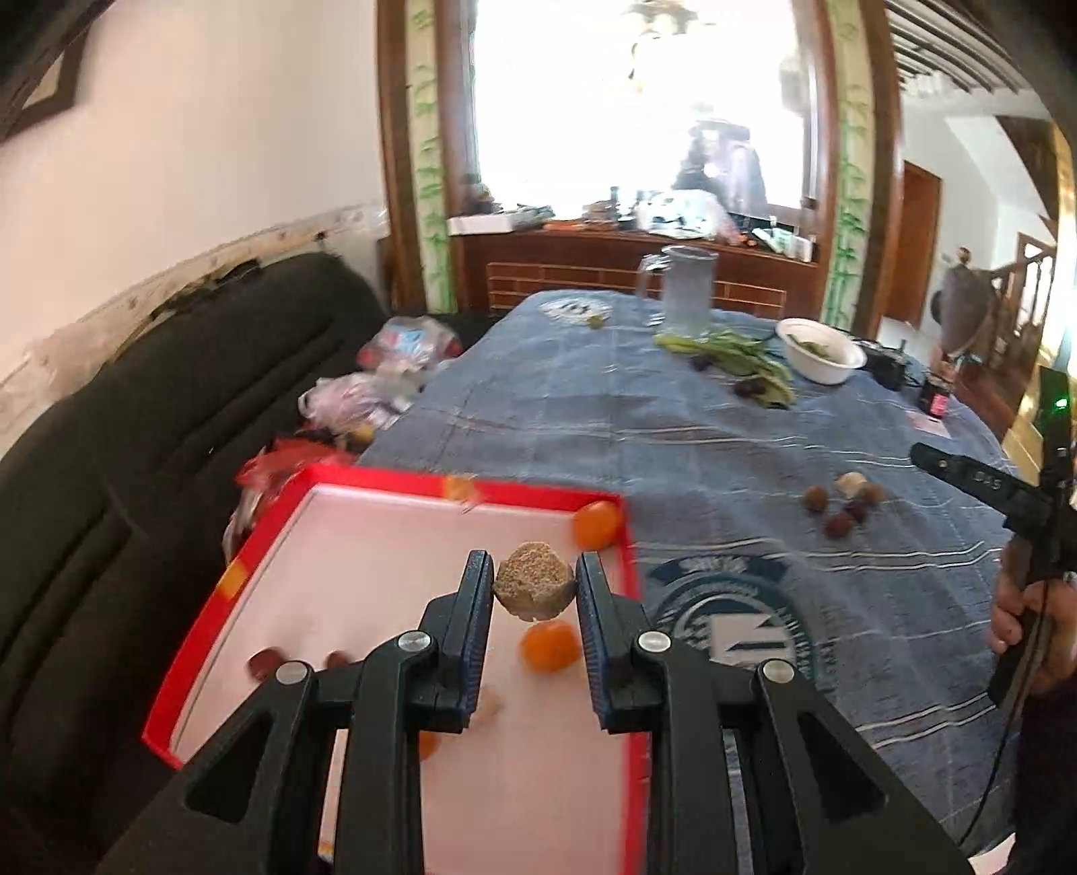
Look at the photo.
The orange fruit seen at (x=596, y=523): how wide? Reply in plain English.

From the image, the width of the orange fruit seen at (x=596, y=523) is estimated at 1.3 inches.

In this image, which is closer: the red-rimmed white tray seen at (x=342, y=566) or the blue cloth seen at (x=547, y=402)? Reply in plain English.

Depth-wise, of the red-rimmed white tray seen at (x=342, y=566) and the blue cloth seen at (x=547, y=402), the nearer is the red-rimmed white tray.

